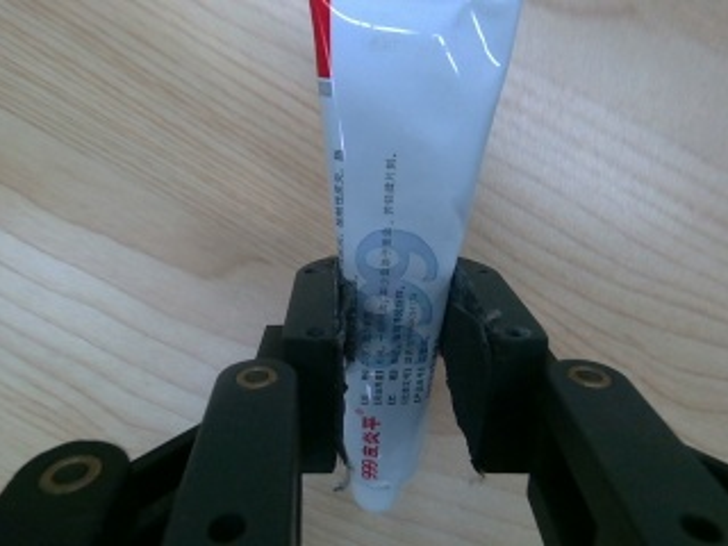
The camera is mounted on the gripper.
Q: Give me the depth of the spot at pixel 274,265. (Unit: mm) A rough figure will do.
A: 133 mm
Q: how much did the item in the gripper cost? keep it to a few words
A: can't tell from the photo
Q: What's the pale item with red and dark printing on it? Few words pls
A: a squeezable tube, likely ointment
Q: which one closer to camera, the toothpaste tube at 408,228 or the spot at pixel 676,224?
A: the toothpaste tube at 408,228
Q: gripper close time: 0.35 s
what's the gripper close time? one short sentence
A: The gripper close time is 0.35 s.
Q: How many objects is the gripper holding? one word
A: One
